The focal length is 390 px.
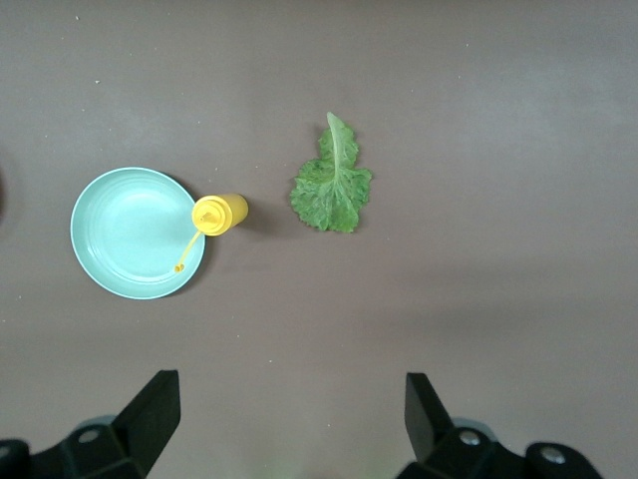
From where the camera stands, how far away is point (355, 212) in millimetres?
589

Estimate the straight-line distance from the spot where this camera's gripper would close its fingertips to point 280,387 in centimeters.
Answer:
51.5

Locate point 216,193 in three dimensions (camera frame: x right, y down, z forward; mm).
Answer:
(-160, -73, 589)

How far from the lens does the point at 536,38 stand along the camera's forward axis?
0.563 meters

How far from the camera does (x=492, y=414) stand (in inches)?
25.80

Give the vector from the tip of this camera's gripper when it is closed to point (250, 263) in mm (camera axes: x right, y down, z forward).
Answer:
(-101, -24, 444)

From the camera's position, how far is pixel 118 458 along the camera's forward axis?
0.319ft

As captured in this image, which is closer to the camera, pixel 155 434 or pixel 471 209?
pixel 155 434

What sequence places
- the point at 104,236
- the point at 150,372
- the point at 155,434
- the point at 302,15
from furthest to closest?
the point at 150,372 > the point at 104,236 > the point at 302,15 > the point at 155,434

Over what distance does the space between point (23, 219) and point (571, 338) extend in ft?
2.950

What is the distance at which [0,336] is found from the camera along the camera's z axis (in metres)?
0.618

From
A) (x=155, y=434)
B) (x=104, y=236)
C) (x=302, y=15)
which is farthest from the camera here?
(x=104, y=236)

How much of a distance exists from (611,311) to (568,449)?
678 millimetres

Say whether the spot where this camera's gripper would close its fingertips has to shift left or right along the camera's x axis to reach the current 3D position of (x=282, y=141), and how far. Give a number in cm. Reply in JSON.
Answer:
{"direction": "left", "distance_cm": 4.8}

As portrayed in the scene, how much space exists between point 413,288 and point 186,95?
0.455 metres

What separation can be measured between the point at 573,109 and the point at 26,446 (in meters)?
0.712

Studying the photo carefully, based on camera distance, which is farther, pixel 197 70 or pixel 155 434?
pixel 197 70

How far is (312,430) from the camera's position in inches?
25.81

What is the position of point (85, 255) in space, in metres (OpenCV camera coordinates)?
(-0.358, 0.022, 0.580)

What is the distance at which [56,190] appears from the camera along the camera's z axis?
1.914ft

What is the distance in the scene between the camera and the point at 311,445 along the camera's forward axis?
660 millimetres

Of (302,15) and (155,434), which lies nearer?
(155,434)

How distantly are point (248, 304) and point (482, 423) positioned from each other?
17.67 inches

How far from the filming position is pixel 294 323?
2.048ft

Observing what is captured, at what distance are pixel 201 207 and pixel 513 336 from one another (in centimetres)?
53.2

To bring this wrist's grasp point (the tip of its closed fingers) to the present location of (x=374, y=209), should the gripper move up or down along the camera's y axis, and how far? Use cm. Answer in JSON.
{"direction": "up", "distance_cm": 11.0}

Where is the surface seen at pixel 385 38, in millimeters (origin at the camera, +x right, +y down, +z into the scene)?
(93, -296, 559)
